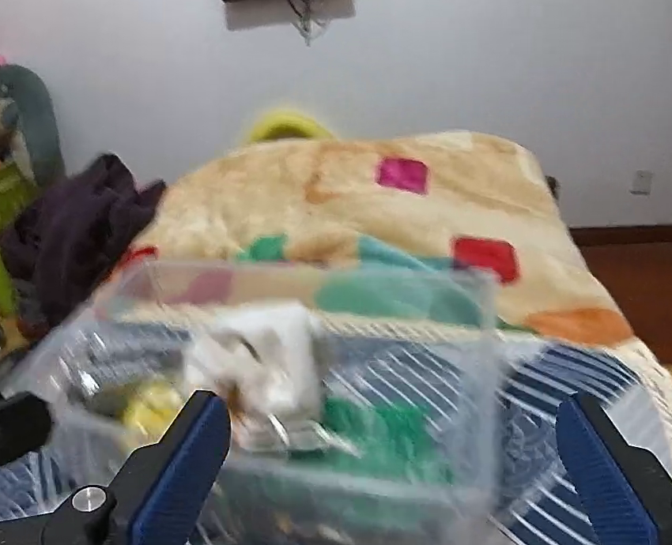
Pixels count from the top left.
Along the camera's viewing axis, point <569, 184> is 1.59 m out.
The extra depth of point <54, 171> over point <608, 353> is 1.29 m.
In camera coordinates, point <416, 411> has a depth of 0.24 m.
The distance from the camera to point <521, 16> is 1.32 m.
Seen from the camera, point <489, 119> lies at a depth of 1.51 m.
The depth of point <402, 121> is 1.54 m.
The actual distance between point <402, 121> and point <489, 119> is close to 0.29 m.
